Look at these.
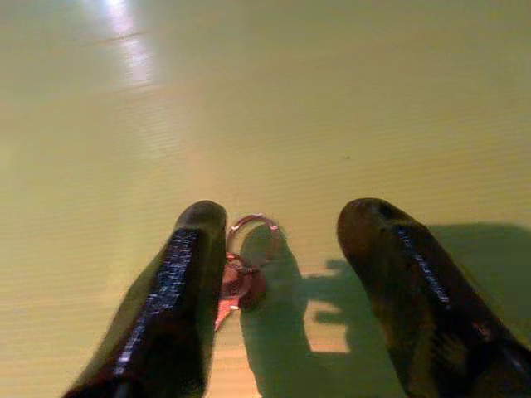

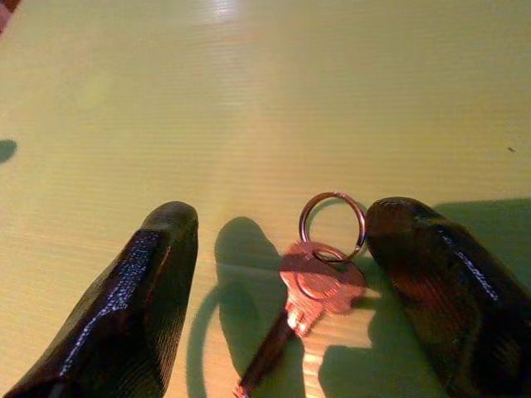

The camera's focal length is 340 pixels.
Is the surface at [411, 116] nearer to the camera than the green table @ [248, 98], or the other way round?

surface at [411, 116]

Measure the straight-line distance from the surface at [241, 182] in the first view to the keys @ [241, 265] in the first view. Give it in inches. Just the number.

1.4

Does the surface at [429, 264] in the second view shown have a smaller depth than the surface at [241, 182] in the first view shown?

yep

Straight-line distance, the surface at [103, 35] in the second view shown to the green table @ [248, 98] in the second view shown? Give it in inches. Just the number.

5.1

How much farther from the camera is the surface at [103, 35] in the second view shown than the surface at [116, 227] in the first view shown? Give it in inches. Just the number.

2.7

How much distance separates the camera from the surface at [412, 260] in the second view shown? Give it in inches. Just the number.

3.2

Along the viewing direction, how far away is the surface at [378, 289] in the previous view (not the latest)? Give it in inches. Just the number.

3.3

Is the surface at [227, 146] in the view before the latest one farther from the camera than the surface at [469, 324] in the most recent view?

yep

